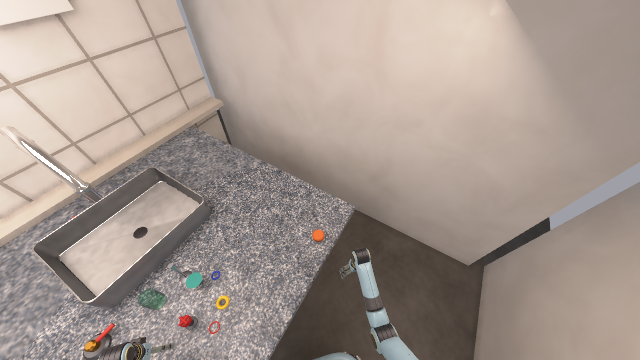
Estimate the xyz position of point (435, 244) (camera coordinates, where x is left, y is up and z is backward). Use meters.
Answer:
(-1.086, -0.607, -2.117)

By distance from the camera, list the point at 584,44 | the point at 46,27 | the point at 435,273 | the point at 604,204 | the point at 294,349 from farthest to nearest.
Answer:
the point at 435,273
the point at 294,349
the point at 604,204
the point at 46,27
the point at 584,44

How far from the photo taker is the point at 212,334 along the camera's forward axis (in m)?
0.979

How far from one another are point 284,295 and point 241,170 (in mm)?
875

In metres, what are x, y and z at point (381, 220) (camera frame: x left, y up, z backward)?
(-0.630, -0.415, -2.305)

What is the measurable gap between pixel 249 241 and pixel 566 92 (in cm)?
164.7

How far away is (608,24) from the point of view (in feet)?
2.627

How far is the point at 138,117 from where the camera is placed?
161.6cm

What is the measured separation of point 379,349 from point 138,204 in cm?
150.0

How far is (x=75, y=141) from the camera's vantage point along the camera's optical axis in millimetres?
1368

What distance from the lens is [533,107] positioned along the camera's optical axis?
3.492ft

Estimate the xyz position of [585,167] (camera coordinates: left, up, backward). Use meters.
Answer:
(-1.317, 0.062, -1.117)

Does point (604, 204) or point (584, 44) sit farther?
point (604, 204)

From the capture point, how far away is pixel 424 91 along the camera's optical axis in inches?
49.81

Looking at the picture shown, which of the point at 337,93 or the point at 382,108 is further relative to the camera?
the point at 337,93

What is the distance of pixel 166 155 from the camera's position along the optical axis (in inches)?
64.33

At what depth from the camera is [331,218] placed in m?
1.360

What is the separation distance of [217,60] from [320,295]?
2200mm

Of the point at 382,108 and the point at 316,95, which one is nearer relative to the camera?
the point at 382,108

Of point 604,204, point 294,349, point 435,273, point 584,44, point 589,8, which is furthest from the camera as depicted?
point 435,273

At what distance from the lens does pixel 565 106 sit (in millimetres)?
1004

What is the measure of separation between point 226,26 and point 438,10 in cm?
144.3

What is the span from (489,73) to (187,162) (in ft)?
6.108
